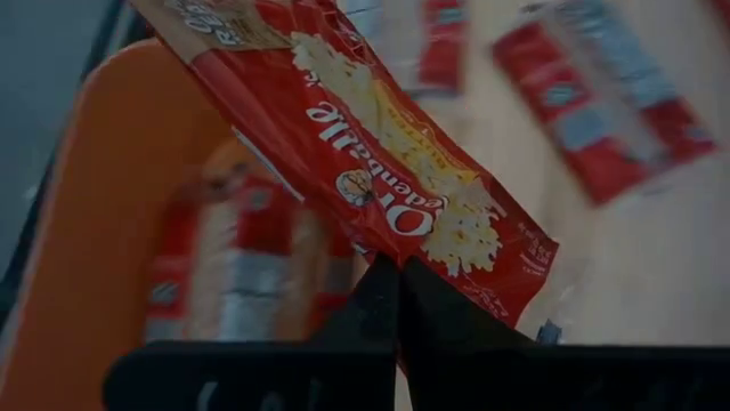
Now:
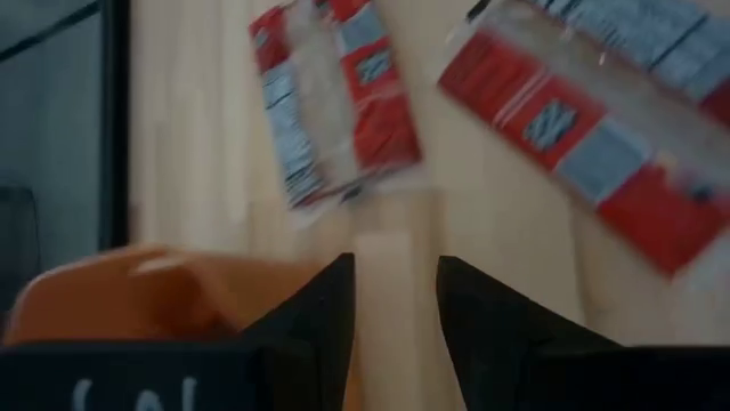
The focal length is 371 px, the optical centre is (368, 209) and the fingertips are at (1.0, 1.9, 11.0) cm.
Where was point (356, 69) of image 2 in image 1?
[437, 11]
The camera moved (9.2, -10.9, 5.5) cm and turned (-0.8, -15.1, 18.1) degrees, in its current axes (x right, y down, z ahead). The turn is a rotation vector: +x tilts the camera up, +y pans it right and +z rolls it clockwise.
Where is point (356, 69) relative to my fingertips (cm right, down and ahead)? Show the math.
Match in image 1: (437, 11)
Lens distortion: small
Without the rotation = (437, 11) rotated by (0.8, 15.1, -18.1) degrees = (471, -37)
Shift in x = 471 − 356 = 115 px
Pixels from centre = 471 − 368 = 103 px
Depth = (focal length × move right − pixels from centre × move ahead) ÷ shift = (371 × 9.2 − 103 × 5.5) ÷ 115 = (3413.2 − 566.5) ÷ 115 = 2846.7 ÷ 115 = 24.8 cm
Right of the camera = (x − centre x) × depth ÷ focal length = (356 − 368) × 24.8 ÷ 371 = -0.8 cm
Down from the camera = (y − centre y) × depth ÷ focal length = (69 − 209) × 24.8 ÷ 371 = -9.4 cm
From the fingertips = (right, down, depth) − fingertips = (-0.8, -9.4, 24.8) − (1.0, 1.9, 11.0) = (-1.8, -11.3, 13.8) cm
If I closed now, would that point be between the fingertips? no
